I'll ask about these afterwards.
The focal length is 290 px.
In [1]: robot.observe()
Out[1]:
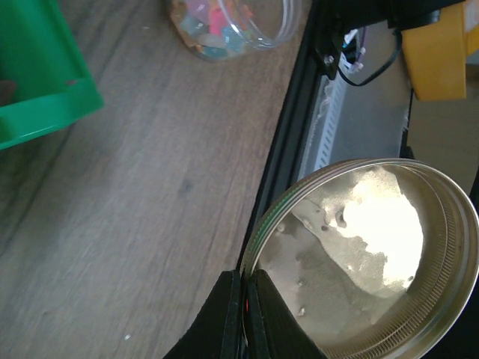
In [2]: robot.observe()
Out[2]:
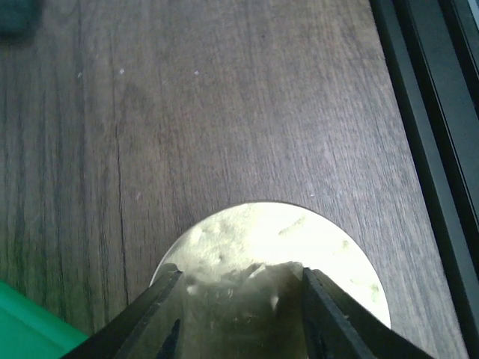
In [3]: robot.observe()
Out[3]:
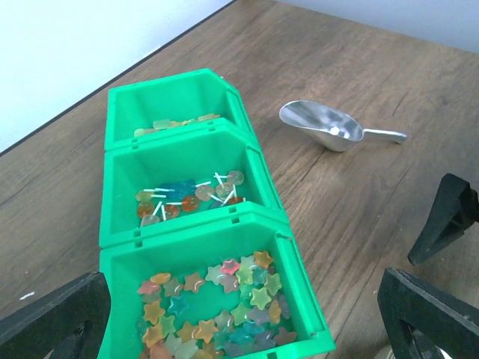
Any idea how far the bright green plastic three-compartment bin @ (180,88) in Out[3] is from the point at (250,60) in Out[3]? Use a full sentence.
Measured point to point, the bright green plastic three-compartment bin @ (180,88) in Out[3] and the point at (250,60) in Out[3] are 198 millimeters apart.
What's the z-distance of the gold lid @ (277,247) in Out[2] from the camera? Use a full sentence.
Seen from the camera, the gold lid @ (277,247) in Out[2] lies at a depth of 97 millimeters.
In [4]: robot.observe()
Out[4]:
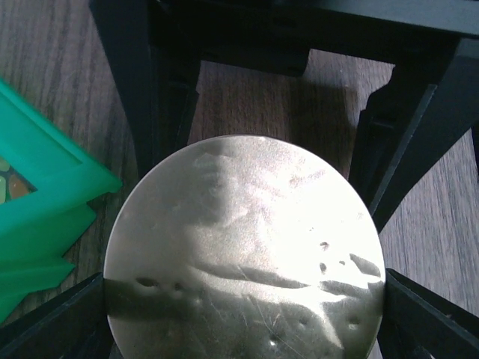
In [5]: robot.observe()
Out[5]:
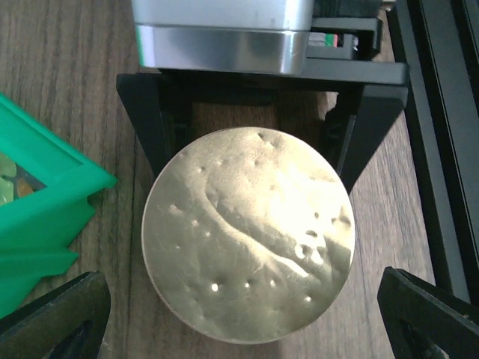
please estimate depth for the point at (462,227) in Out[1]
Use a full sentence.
The distance between the lens and the point at (462,227) in Out[1] is 113 millimeters.
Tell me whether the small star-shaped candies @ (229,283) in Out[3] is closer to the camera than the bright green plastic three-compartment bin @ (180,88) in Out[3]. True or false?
True
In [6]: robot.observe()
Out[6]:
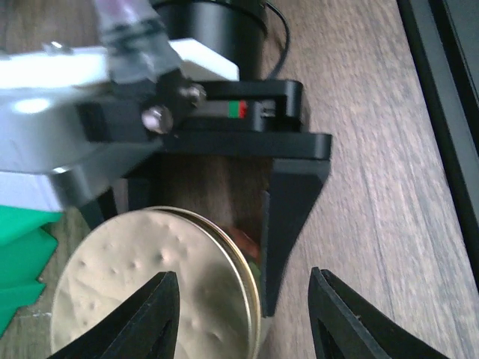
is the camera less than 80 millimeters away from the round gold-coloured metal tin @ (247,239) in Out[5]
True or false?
False
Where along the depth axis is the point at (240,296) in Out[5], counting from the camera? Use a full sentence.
The camera depth at the point at (240,296) in Out[5] is 107 millimeters.
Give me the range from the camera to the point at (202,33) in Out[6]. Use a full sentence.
The z-distance from the camera to the point at (202,33) in Out[6] is 116 millimeters.
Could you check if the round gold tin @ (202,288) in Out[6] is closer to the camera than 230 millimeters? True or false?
True
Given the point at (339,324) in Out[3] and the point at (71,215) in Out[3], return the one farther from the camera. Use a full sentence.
Out of the point at (339,324) in Out[3] and the point at (71,215) in Out[3], the one further from the camera is the point at (71,215) in Out[3].
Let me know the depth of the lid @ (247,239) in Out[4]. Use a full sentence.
The lid @ (247,239) in Out[4] sits 84 millimeters from the camera.
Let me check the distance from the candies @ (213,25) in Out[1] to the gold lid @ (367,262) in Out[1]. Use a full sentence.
Between the candies @ (213,25) in Out[1] and the gold lid @ (367,262) in Out[1], the distance is 190 millimeters.
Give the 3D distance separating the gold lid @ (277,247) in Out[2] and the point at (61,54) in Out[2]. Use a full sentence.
As the crow flies, the gold lid @ (277,247) in Out[2] to the point at (61,54) in Out[2] is 194 millimeters.
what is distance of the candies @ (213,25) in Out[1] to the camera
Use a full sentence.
Seen from the camera, the candies @ (213,25) in Out[1] lies at a depth of 212 millimeters.
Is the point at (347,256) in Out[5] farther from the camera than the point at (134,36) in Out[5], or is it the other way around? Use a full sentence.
Comparing the point at (134,36) in Out[5] and the point at (347,256) in Out[5], the more distant object is the point at (134,36) in Out[5].
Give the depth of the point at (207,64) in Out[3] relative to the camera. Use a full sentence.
The distance from the camera to the point at (207,64) in Out[3] is 556 millimeters.
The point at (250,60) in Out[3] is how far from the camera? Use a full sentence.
The camera is separated from the point at (250,60) in Out[3] by 554 millimeters.
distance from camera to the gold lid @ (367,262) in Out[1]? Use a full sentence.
The gold lid @ (367,262) in Out[1] sits 108 millimeters from the camera.
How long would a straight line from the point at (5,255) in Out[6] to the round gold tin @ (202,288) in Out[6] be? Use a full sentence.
As the crow flies, the point at (5,255) in Out[6] to the round gold tin @ (202,288) in Out[6] is 127 millimeters.
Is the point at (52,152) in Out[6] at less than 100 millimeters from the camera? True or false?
True
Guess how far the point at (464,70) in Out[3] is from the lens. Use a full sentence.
The depth of the point at (464,70) in Out[3] is 494 millimeters.
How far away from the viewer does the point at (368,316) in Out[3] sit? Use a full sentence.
The camera is separated from the point at (368,316) in Out[3] by 285 millimeters.
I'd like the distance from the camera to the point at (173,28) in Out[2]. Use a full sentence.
The range from the camera to the point at (173,28) in Out[2] is 195 millimeters.
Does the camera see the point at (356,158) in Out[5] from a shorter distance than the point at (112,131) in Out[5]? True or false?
True
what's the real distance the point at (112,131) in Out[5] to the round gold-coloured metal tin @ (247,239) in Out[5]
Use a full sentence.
The actual distance between the point at (112,131) in Out[5] and the round gold-coloured metal tin @ (247,239) in Out[5] is close to 133 millimeters.
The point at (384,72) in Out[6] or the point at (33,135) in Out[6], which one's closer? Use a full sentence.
Of the point at (33,135) in Out[6] and the point at (384,72) in Out[6], the lower depth value goes to the point at (33,135) in Out[6].
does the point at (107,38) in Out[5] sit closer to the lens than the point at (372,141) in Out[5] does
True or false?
False
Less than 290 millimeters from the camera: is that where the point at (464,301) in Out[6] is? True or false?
True
